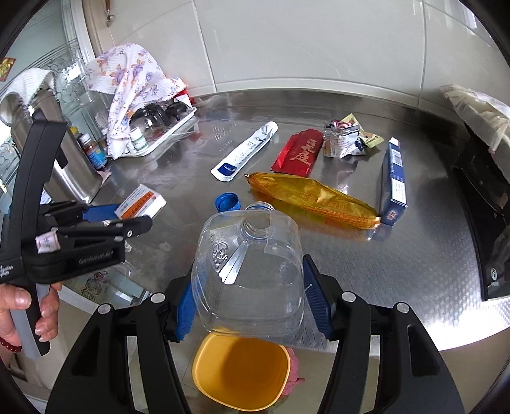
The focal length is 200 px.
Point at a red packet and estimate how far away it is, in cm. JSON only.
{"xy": [300, 153], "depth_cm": 30.0}
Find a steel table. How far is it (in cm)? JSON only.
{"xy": [398, 255], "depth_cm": 17.9}
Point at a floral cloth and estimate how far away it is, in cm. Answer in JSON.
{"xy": [127, 83], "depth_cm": 36.6}
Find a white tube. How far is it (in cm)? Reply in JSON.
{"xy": [245, 151], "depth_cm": 33.7}
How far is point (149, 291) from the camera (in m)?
0.207
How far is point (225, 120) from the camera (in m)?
0.465
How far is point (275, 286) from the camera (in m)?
0.123
